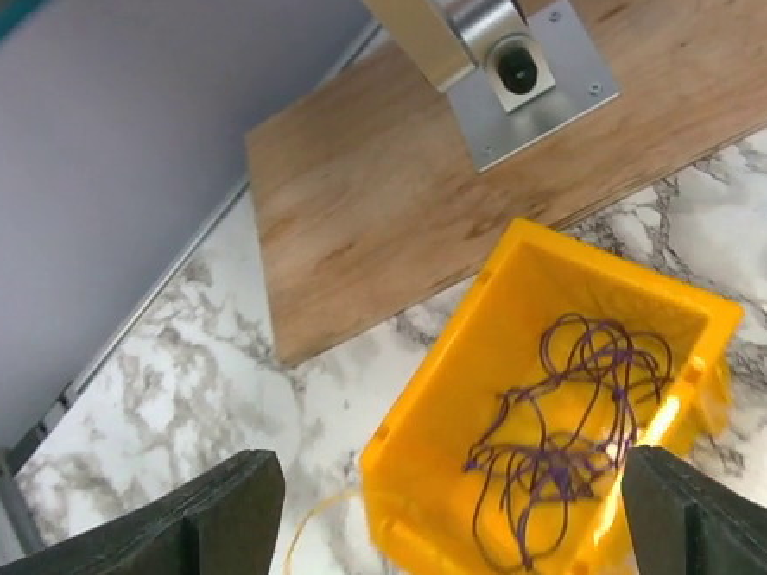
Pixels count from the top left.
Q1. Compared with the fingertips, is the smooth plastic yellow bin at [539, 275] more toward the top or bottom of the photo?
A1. Top.

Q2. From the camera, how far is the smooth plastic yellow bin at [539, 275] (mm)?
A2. 346 mm.

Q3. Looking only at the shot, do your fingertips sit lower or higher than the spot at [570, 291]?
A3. Lower.

